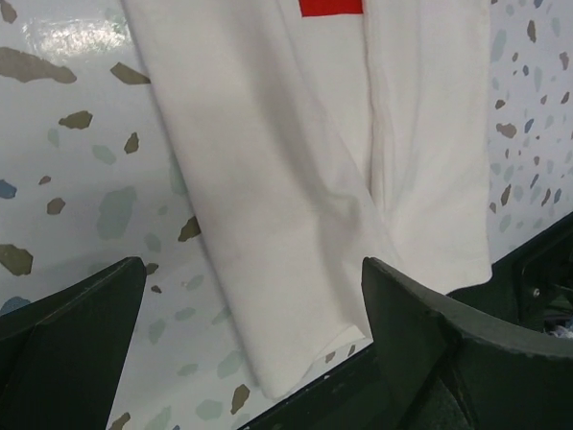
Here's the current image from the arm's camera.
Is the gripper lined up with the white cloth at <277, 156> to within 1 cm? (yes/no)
no
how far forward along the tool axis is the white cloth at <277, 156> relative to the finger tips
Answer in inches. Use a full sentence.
Along where the gripper points, the separation between its tips and the white cloth at <277, 156> is 3.3 in.
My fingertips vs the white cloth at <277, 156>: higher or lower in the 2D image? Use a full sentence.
In the 2D image, the fingertips appear lower than the white cloth at <277, 156>.
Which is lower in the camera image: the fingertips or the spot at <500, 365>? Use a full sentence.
In the camera image, the spot at <500, 365> appears lower than the fingertips.
